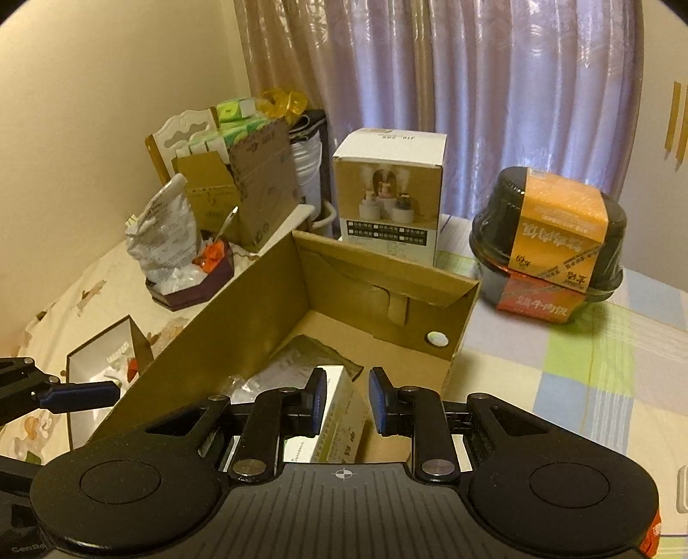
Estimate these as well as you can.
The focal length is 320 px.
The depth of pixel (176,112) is 127.5 cm.
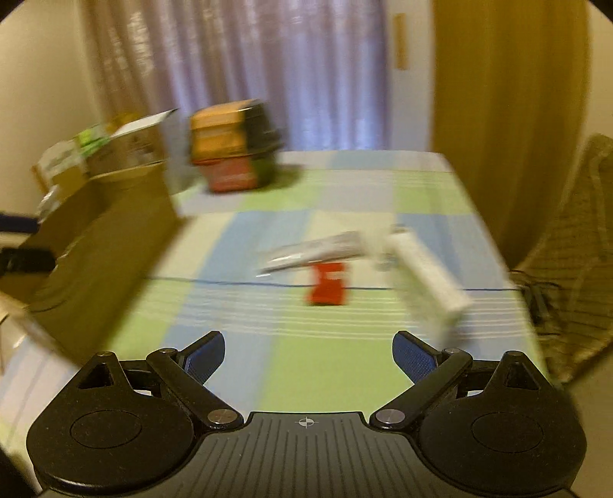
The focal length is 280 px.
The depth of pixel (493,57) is 43.3 cm.
